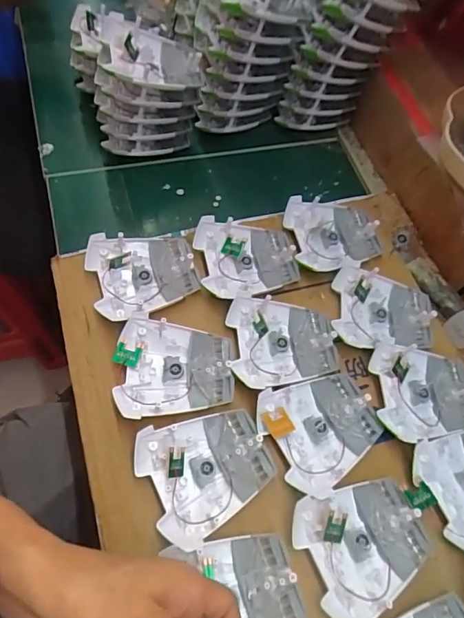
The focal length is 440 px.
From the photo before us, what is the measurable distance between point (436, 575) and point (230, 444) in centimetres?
20.5

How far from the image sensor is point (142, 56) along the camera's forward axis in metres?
0.489

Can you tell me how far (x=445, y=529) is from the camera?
382 mm

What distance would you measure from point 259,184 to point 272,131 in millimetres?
86

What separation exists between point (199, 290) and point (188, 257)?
3.7cm

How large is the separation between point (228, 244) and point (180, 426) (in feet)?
0.676

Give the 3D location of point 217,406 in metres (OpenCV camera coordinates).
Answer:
(-0.014, 0.091, 0.407)

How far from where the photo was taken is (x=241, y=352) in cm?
43.4

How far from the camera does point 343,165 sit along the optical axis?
0.601 meters

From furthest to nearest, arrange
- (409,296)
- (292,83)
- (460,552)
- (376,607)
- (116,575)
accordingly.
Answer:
(292,83)
(409,296)
(460,552)
(376,607)
(116,575)

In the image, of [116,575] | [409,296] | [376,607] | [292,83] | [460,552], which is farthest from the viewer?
[292,83]

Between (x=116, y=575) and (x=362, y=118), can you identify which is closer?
(x=116, y=575)

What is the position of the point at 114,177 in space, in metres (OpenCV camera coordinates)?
(-0.144, -0.161, 0.538)

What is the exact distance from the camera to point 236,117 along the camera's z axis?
0.566m

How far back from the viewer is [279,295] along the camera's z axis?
484 millimetres

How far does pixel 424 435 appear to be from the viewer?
0.411 metres

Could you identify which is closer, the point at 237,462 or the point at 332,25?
the point at 237,462

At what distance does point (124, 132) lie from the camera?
0.503 meters

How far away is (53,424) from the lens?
0.535 metres

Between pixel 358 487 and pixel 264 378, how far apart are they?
12.7cm

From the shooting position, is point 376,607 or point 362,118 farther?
point 362,118

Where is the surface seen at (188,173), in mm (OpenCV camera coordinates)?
(-55, -172, 553)

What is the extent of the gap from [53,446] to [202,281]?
0.903ft
